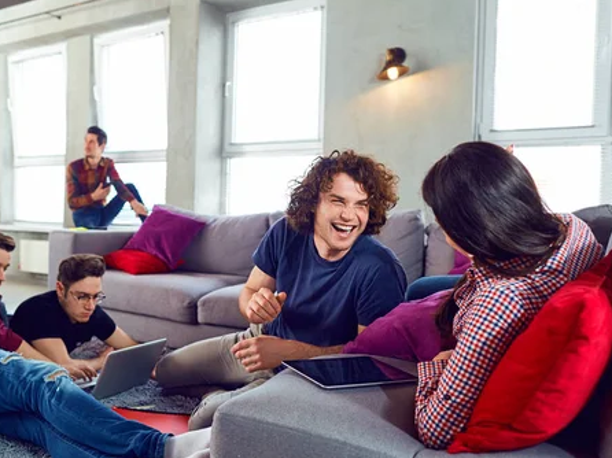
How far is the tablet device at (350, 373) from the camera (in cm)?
143.7
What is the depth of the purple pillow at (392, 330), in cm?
157.5
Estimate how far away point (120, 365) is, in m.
2.438
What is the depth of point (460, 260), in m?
2.891
